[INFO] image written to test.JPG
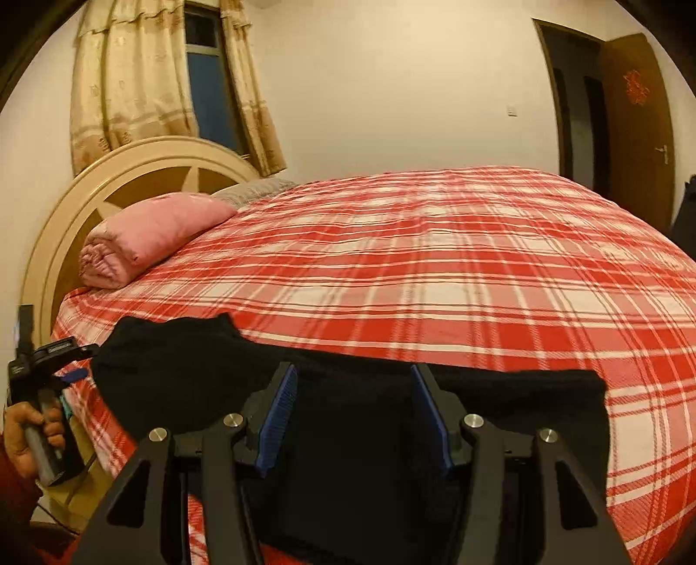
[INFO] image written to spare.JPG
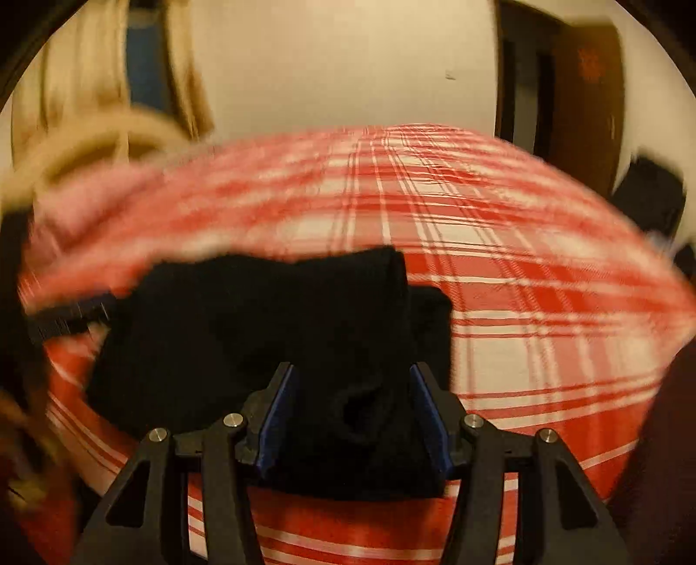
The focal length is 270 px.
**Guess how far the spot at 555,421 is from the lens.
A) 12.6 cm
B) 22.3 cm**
A

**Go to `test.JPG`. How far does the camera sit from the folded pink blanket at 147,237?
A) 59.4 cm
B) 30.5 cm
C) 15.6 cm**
A

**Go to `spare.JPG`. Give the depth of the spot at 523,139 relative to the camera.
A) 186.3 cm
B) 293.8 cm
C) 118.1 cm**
B

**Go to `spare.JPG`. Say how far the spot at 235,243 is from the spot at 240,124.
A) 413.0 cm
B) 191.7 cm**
B

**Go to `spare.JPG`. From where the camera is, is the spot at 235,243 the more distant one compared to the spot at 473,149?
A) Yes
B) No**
B

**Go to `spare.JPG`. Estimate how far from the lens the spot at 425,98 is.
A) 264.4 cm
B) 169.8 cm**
B

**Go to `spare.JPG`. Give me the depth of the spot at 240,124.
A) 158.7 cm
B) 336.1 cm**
A

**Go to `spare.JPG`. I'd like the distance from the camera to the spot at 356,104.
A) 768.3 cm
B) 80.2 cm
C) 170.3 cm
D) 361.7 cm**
C

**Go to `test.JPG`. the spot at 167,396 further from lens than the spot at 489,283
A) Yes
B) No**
B

